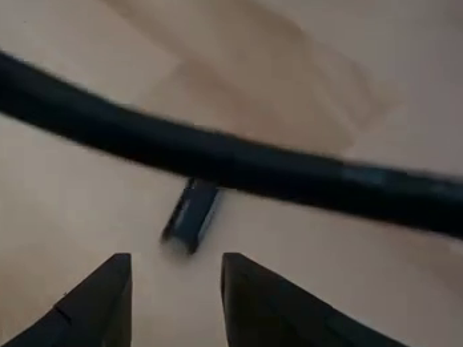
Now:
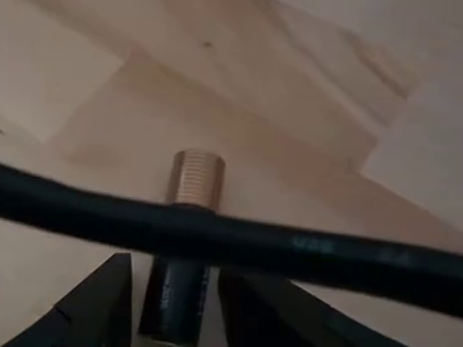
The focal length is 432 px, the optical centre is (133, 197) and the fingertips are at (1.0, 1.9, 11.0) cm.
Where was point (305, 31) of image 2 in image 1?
[321, 57]
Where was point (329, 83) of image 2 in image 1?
[329, 97]
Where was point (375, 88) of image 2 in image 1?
[362, 104]
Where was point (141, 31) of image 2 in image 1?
[197, 42]
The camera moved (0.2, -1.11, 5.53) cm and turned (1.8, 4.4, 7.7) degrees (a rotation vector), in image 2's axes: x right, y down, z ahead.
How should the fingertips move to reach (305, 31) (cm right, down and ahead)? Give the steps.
Same point in image 1: (321, 57)
Lens distortion: small
With the camera's turn undone = (321, 57) rotated by (-1.8, -4.4, -7.7) degrees = (263, 55)
Parallax in x = 263 - 305 = -42 px
Pixels from centre = 263 - 133 = 130 px
Depth = (focal length * move right - pixels from centre * move ahead) / parallax = (432 * 0.2 - 130 * 5.53) / (-42) = (86.4 - 718.9) / (-42) = -632.5 / (-42) = 15.1 cm
Right of the camera = (x - centre x) * depth / focal length = (305 - 133) * 15.1 / 432 = 6.0 cm
Down from the camera = (y - centre y) * depth / focal length = (31 - 197) * 15.1 / 432 = -5.8 cm
Offset = (right, down, depth) - fingertips = (6.0, -5.8, 15.1) - (1.0, 1.9, 11.0) = (5.0, -7.7, 4.1) cm
Would closing now pinch that exact spot? no
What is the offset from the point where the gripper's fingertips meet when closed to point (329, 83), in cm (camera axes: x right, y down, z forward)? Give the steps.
Same point in image 1: (329, 97)
Lens distortion: small
With the camera's turn undone = (329, 97) rotated by (-1.8, -4.4, -7.7) degrees = (276, 92)
Parallax in x = 276 - 329 = -53 px
Pixels from centre = 276 - 133 = 143 px
Depth = (focal length * move right - pixels from centre * move ahead) / parallax = (432 * 0.2 - 143 * 5.53) / (-53) = (86.4 - 790.79) / (-53) = -704.39 / (-53) = 13.3 cm
Right of the camera = (x - centre x) * depth / focal length = (329 - 133) * 13.3 / 432 = 6.0 cm
Down from the camera = (y - centre y) * depth / focal length = (83 - 197) * 13.3 / 432 = -3.5 cm
Offset = (right, down, depth) - fingertips = (6.0, -3.5, 13.3) - (1.0, 1.9, 11.0) = (5.0, -5.4, 2.3) cm
Would closing now pinch that exact spot? no
